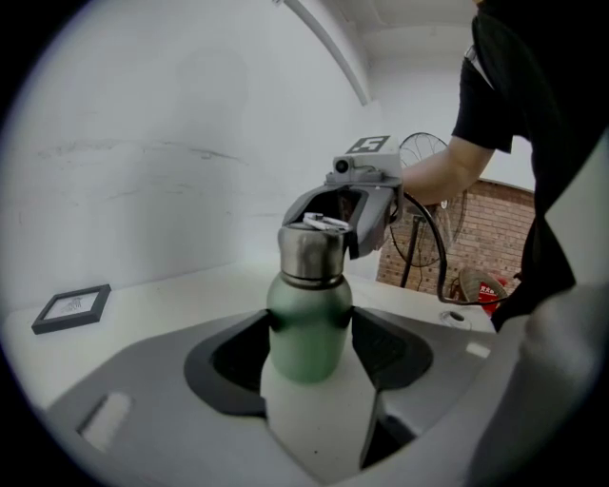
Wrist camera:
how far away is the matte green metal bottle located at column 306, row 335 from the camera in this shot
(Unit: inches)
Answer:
Roughly 3.0 inches
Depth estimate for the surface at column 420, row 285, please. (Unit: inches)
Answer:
Roughly 45.9 inches
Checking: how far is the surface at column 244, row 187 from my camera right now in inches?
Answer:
Roughly 14.6 inches
